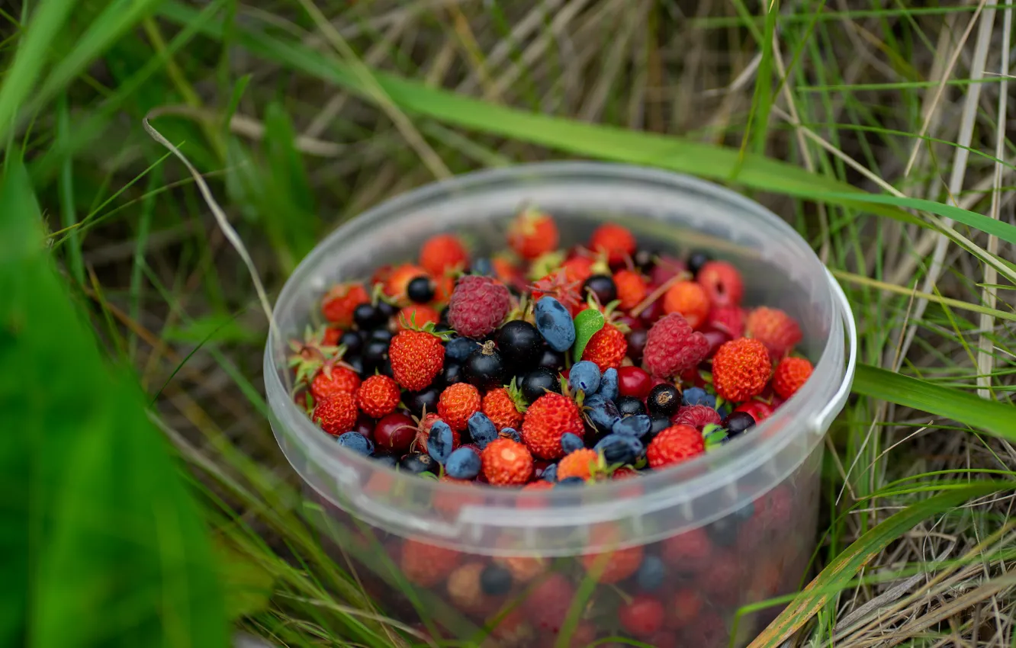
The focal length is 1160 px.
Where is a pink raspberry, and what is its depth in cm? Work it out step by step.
Pixel: (477, 306)
Opposite edges: (453, 328), (500, 283)
Apparent size = sqrt((500 - 453)**2 + (328 - 283)**2) = 65 px
Actual size ~ 1.5 cm
Depth = focal length * actual size / apparent size = 1160 * 1.5 / 65 = 26.8 cm
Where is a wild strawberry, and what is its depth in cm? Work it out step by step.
Pixel: (551, 425)
Opposite edges: (532, 453), (568, 397)
Apparent size = sqrt((568 - 532)**2 + (453 - 397)**2) = 67 px
Actual size ~ 1.4 cm
Depth = focal length * actual size / apparent size = 1160 * 1.4 / 67 = 24.2 cm
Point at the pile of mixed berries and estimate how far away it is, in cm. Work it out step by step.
Pixel: (544, 360)
Opposite edges: (291, 364), (804, 360)
Apparent size = sqrt((804 - 291)**2 + (364 - 360)**2) = 513 px
Actual size ~ 12.0 cm
Depth = focal length * actual size / apparent size = 1160 * 12.0 / 513 = 27.1 cm
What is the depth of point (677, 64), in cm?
36.7
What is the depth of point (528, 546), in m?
0.232
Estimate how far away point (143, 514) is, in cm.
19.8
